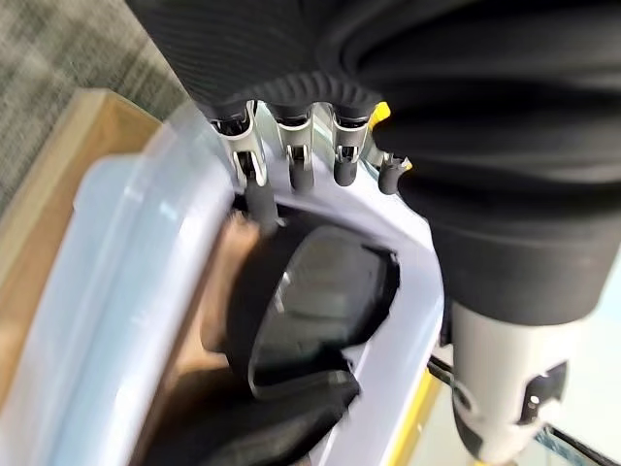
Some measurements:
In this photo, of pixel (259, 146) and pixel (509, 142), the more distant one is pixel (259, 146).
The actual distance between pixel (21, 436) and pixel (177, 53) is close to 225 mm.
The range from the camera to pixel (220, 180) is 139 mm.
Seen from the camera, pixel (499, 383) lies at a depth of 69 mm.
Pixel (21, 436) and pixel (177, 53) differ in depth, and the closer of them is pixel (177, 53).
Pixel (355, 83) has a depth from the camera of 67 mm.
